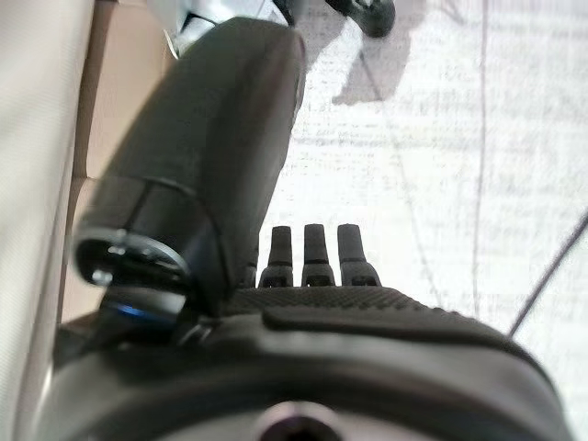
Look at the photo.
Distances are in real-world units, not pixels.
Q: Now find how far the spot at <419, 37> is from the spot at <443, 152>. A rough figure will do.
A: Somewhere around 216 millimeters.
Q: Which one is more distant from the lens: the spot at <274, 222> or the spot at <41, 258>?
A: That's the spot at <274, 222>.
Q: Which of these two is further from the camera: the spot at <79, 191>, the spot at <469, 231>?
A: The spot at <469, 231>, by depth.
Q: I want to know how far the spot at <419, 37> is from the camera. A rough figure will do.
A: 511 millimeters, roughly.
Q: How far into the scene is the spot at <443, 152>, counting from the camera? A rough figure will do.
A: The spot at <443, 152> sits about 525 millimeters away.
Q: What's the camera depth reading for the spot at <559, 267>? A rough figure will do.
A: About 530 millimeters.
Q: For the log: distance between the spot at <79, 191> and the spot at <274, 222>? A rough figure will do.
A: Best guess: 328 millimeters.
